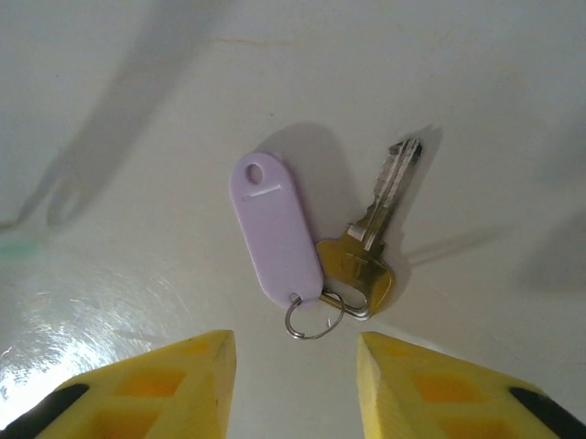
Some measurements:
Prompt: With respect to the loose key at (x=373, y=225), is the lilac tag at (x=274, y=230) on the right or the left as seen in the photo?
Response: left

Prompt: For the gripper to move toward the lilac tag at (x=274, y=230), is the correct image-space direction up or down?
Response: up

